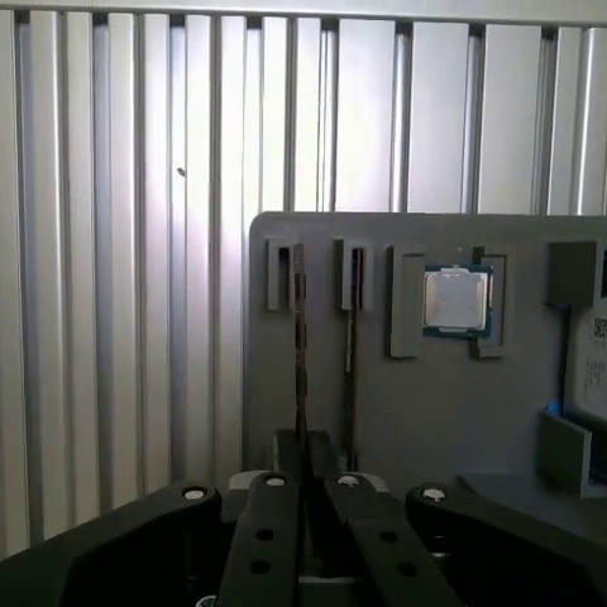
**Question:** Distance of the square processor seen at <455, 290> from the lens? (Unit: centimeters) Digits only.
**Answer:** 25.7

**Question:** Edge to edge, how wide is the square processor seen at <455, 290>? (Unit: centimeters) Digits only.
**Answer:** 3.3

